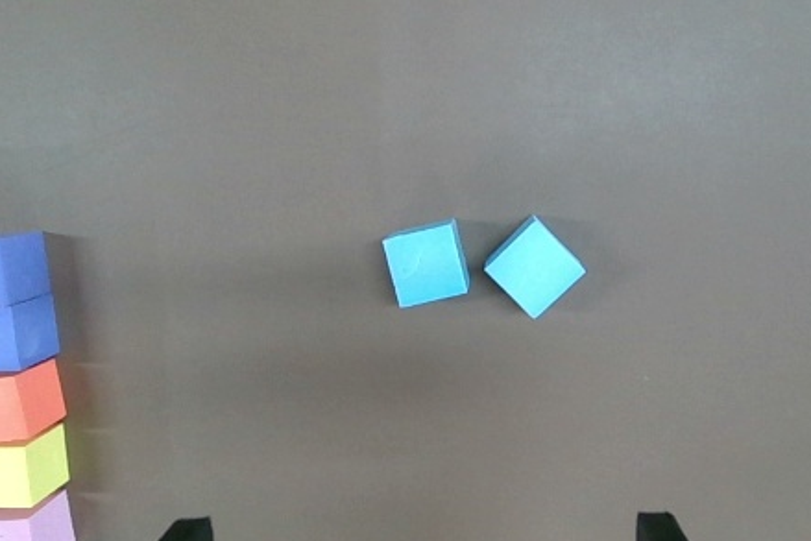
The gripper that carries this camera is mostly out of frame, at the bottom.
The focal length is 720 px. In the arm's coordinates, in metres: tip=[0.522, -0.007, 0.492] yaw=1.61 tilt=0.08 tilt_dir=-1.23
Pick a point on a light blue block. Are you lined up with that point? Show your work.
Light blue block: pixel (532, 264)
Where the gripper would land: (498, 263)
Gap right in the image ~ 0.029 m
Gap up in the image ~ -0.002 m
Image right, in the arm's axes = (cos(yaw), sin(yaw)) = (cos(1.61), sin(1.61)) = (-0.039, 0.999)
Image up, in the arm's axes = (-sin(yaw), cos(yaw)) = (-0.999, -0.039)
Move = gap right * image right + gap up * image up = 0.029 * (-0.039, 0.999) + (-0.002) * (-0.999, -0.039) = (0.001, 0.029) m
Goal = tip + move = (0.522, -0.007) + (0.001, 0.029) = (0.523, 0.022) m
Distance to move = sqrt(0.001**2 + 0.029**2) = 0.029 m
Lined up (within 0.02 m)? 0.029 >= 0.02, so no
